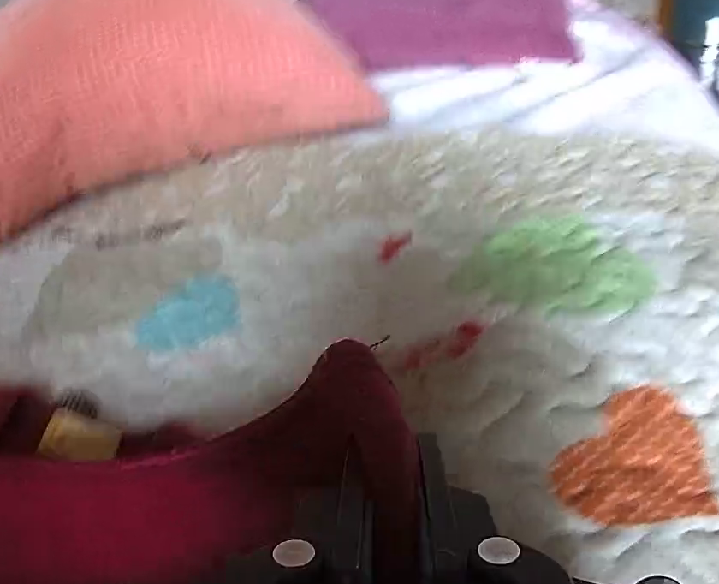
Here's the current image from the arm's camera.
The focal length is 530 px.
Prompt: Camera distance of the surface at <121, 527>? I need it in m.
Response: 0.148 m

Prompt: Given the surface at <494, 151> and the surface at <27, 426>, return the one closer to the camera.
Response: the surface at <27, 426>

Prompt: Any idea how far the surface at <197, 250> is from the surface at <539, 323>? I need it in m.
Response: 0.183 m

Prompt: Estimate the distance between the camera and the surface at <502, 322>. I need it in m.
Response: 0.213 m

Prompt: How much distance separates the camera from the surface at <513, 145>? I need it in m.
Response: 0.326 m

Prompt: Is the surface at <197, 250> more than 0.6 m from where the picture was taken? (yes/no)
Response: no

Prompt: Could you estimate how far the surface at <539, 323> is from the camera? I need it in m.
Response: 0.210 m

